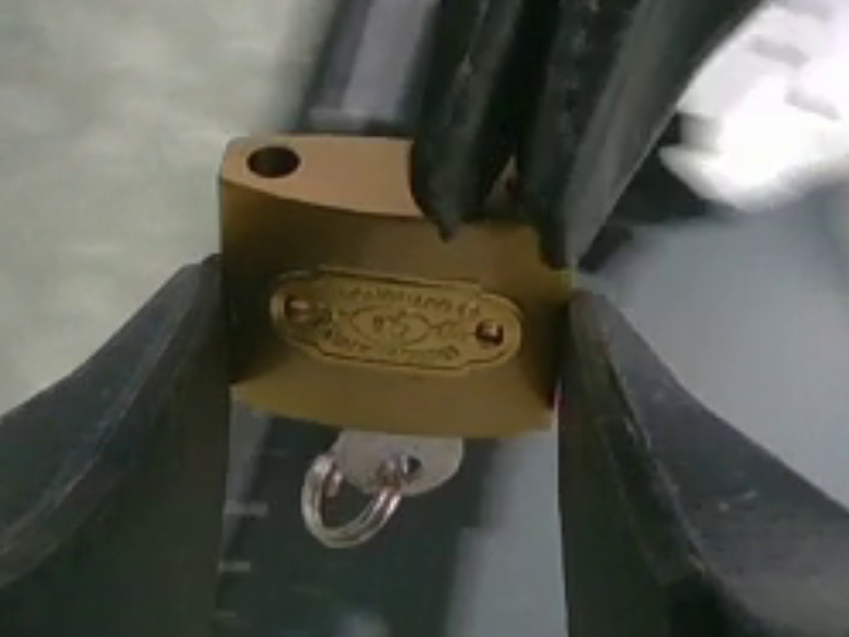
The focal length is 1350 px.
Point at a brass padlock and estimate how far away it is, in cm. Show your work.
Position in the image: (368, 323)
Edge pixels: (227, 287), (569, 287)
Apparent size = 569 - 227 = 342 px
Physical size ≈ 3.5 cm
Depth = focal length × physical size / apparent size = 1350 × 3.5 / 342 = 13.8 cm
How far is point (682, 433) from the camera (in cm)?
10.0
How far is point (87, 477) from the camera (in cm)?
8.8
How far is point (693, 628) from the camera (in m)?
0.062
